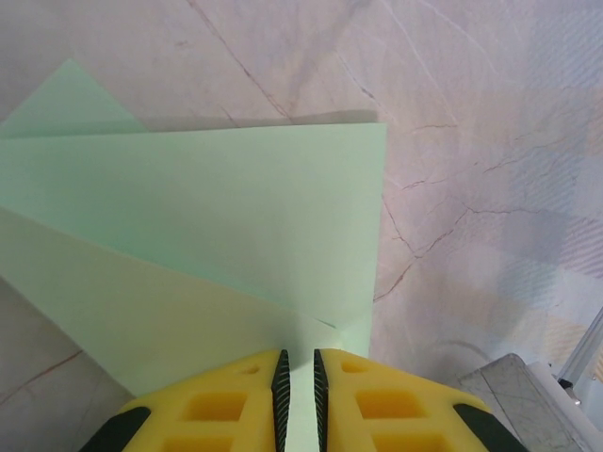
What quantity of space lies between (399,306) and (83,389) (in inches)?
3.78

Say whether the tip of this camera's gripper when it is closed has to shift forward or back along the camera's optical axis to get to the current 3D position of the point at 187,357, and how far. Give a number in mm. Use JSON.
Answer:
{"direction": "back", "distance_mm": 17}

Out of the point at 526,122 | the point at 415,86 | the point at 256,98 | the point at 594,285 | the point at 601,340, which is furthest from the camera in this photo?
the point at 601,340

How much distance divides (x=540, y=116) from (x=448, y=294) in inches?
3.79

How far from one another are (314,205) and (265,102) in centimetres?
2.8

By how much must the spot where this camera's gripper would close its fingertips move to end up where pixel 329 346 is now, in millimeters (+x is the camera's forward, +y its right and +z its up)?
(15, 9, 1)

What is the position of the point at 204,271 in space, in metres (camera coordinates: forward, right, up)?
(0.074, -0.018, -0.009)

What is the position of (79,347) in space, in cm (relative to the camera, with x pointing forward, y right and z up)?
(6.1, -3.6, -2.0)

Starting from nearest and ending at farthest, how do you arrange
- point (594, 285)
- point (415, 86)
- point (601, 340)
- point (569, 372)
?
point (415, 86) < point (594, 285) < point (569, 372) < point (601, 340)

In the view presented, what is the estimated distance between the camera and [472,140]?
132 millimetres

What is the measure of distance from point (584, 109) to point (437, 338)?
167 mm

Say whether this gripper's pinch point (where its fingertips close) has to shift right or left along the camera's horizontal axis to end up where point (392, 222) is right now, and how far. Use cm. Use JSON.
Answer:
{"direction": "right", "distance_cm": 2.8}

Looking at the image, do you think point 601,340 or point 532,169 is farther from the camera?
point 601,340

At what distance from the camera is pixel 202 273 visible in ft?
0.242

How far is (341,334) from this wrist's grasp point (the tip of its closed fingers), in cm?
2.2

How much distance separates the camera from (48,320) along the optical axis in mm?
57

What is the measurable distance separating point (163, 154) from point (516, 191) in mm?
167

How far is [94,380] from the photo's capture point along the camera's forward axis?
0.064 meters

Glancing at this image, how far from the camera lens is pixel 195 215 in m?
0.070

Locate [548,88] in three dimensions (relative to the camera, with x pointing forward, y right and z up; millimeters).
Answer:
(168, 116, 63)

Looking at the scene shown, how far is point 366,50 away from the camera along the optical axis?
0.087 metres

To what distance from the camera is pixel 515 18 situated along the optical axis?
131 mm

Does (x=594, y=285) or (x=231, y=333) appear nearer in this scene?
(x=231, y=333)

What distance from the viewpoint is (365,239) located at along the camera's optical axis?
10.5 cm

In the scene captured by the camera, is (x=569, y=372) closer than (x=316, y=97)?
No

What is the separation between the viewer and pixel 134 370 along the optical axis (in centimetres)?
6.8

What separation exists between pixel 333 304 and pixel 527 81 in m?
0.127
